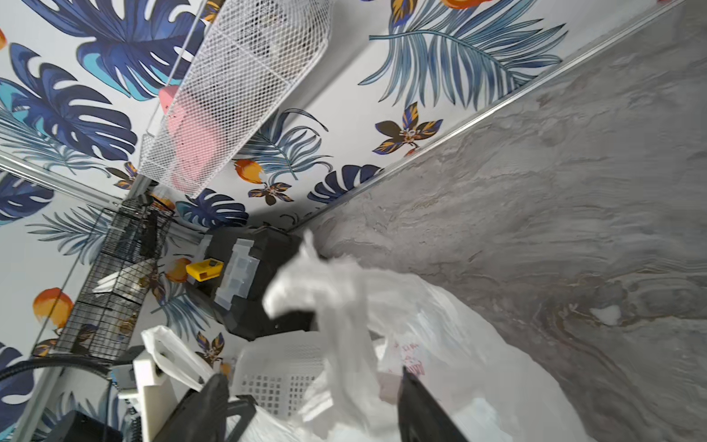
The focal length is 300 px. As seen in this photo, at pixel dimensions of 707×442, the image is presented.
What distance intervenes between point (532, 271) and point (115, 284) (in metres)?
0.748

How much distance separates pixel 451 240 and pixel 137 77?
1.911ft

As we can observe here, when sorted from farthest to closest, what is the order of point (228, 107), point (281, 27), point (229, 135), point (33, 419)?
point (33, 419), point (229, 135), point (228, 107), point (281, 27)

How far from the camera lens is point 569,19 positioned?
0.451 m

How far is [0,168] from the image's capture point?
0.617 metres

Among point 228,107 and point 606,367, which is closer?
point 606,367

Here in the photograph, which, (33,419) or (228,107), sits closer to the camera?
(228,107)

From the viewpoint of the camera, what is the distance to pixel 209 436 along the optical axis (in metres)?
0.076

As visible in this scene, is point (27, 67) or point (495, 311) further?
point (27, 67)

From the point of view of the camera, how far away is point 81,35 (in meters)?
0.412

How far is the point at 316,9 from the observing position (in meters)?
0.336

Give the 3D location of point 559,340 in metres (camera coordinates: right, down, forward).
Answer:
(0.215, 0.118, 0.352)

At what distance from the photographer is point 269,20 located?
1.191ft

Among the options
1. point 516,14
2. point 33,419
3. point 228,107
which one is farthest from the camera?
point 33,419

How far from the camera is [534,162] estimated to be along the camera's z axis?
446mm

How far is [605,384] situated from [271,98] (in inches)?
17.55

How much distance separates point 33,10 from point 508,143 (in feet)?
2.378

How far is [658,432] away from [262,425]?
343mm

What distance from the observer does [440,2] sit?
418 mm

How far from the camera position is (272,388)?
58.1 centimetres

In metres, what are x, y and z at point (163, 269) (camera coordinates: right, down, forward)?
(-0.564, 0.135, 0.827)

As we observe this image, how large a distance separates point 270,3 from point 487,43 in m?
0.316

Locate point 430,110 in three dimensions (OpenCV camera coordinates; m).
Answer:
(0.135, -0.186, 0.565)
